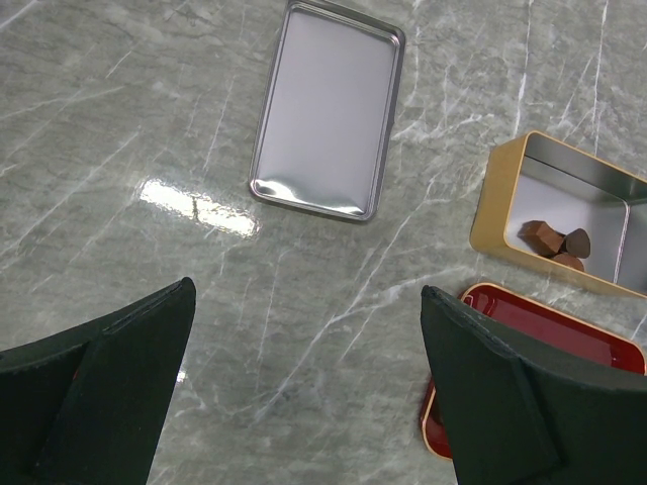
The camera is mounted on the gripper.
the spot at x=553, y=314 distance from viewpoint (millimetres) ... 400
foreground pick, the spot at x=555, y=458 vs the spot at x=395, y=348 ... spot at x=555, y=458
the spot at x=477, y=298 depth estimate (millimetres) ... 392
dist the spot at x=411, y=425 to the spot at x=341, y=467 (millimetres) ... 76
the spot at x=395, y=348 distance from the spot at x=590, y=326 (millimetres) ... 212
